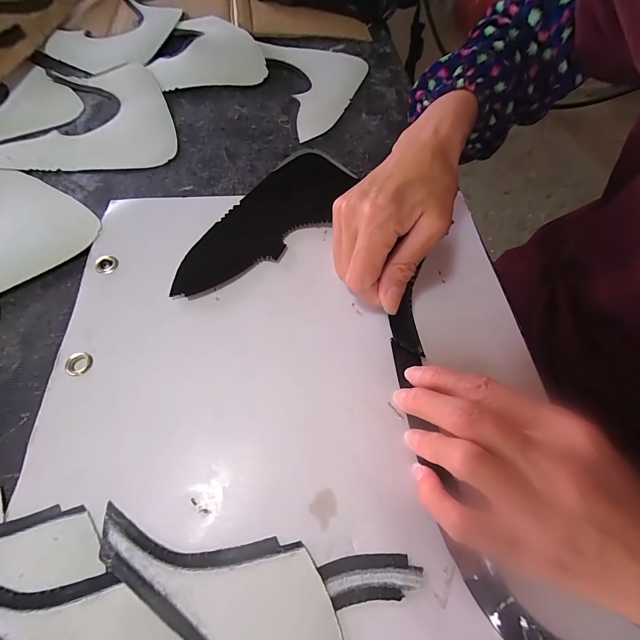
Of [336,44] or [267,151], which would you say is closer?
[267,151]

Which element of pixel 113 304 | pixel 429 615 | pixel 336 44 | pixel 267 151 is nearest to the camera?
pixel 429 615

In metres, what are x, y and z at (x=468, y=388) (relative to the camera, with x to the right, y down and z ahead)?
(0.079, 0.036, 0.167)

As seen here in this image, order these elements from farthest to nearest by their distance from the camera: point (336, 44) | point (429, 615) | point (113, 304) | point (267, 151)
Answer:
point (336, 44), point (267, 151), point (113, 304), point (429, 615)

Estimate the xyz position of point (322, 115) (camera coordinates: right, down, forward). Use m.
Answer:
(0.003, -0.226, 0.347)

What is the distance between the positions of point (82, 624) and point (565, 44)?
477mm

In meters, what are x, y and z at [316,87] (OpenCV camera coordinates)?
(-0.004, -0.274, 0.370)

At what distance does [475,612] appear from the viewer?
149 millimetres

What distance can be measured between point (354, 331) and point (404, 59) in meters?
0.663

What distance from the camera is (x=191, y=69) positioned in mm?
346

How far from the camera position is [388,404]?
196 millimetres

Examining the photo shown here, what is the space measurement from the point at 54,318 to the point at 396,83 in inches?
17.32

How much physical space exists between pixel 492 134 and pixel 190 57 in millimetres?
334

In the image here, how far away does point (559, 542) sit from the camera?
130 mm

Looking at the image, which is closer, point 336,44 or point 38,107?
point 38,107

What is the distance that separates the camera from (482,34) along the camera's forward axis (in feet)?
0.850

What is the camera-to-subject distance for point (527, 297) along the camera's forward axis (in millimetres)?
381

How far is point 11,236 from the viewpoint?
0.247 metres

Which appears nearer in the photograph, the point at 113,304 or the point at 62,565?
the point at 62,565

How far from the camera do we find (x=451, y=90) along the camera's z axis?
23.1 centimetres

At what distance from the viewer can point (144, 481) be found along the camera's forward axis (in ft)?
0.569

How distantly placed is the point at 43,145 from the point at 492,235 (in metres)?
1.441

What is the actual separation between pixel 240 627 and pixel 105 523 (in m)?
0.084
